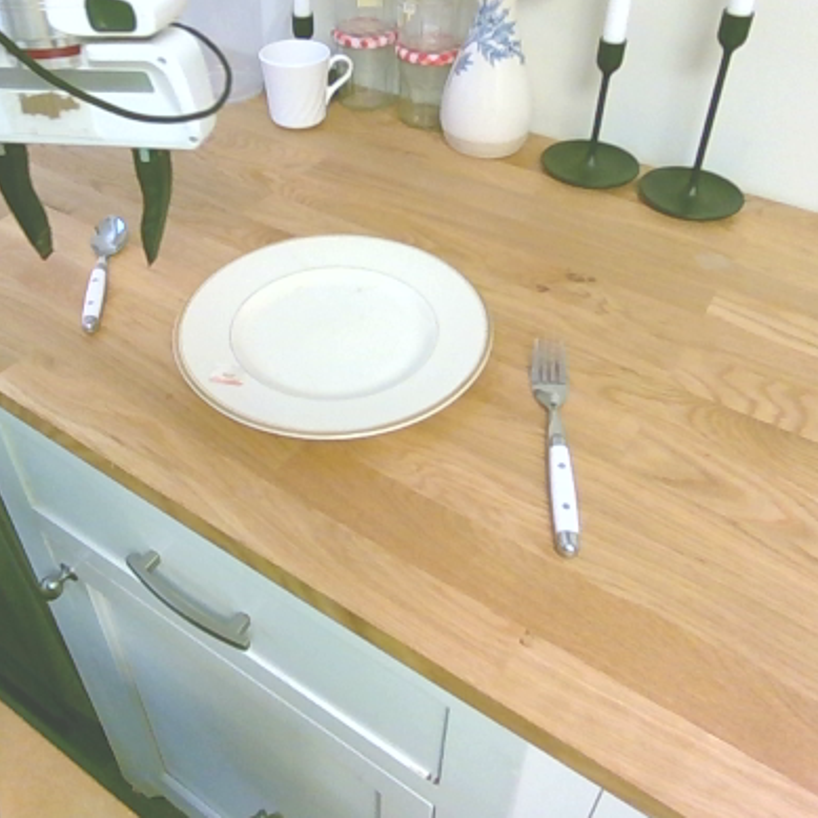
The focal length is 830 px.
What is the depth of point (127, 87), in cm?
54.2
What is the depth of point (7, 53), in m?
0.537
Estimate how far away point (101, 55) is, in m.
0.526
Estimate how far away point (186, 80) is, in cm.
53.0
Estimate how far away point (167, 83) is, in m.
0.532
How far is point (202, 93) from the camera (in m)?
0.553
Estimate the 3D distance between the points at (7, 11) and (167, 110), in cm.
10.8
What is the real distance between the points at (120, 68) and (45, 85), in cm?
5.6
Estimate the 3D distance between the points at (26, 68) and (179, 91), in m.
0.108
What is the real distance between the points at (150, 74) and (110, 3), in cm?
5.1
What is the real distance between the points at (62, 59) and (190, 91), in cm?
8.3
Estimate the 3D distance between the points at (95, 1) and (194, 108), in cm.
8.6
